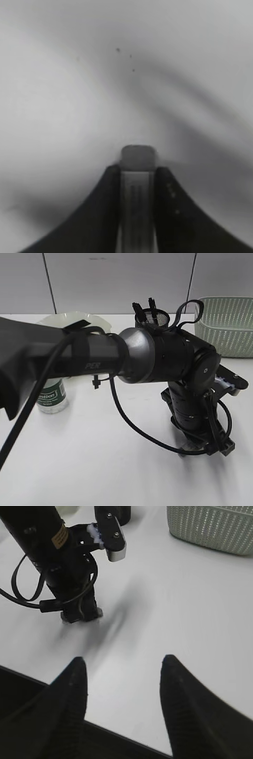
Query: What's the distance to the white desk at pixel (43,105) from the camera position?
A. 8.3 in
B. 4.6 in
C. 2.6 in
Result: B. 4.6 in
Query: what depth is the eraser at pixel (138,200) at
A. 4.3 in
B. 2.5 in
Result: A. 4.3 in
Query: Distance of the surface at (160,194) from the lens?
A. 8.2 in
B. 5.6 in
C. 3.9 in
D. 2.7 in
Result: C. 3.9 in
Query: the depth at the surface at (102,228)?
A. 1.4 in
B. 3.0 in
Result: B. 3.0 in
